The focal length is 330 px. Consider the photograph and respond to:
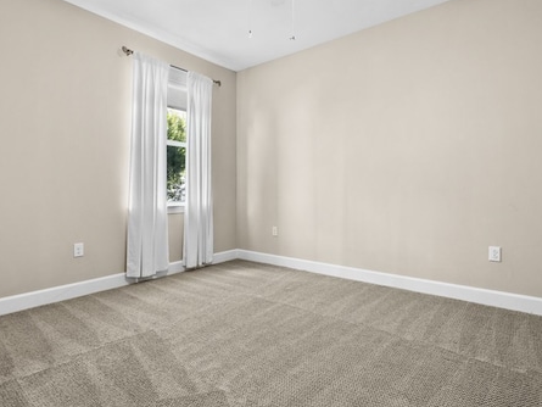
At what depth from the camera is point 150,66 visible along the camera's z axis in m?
3.51

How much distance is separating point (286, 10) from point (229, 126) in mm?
1821

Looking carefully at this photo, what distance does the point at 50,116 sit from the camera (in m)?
2.86

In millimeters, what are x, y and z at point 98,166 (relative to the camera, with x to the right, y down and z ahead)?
(-1651, -361, 3202)

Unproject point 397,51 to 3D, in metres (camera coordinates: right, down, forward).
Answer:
(1.26, -1.51, 3.24)

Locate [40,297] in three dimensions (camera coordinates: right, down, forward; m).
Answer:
(-1.91, 0.78, 2.83)

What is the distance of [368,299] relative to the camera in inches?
118

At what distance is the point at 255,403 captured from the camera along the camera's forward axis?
1546mm

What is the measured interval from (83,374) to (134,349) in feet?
1.06

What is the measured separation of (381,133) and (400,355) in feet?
7.09

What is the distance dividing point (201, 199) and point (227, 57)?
185 centimetres

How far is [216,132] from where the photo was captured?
4415 millimetres

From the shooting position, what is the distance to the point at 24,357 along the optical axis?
1.98 m

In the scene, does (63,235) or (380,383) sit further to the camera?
(63,235)

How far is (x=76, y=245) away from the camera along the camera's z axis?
3066mm

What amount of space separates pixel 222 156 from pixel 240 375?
3179 mm

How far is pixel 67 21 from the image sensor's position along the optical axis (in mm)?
2936

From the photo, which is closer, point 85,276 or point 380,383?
point 380,383

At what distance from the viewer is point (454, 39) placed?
2.91m

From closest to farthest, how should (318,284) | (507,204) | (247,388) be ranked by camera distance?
(247,388) → (507,204) → (318,284)

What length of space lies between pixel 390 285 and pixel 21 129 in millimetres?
3559

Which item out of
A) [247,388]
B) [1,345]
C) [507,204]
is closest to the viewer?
[247,388]

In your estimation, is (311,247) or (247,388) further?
(311,247)
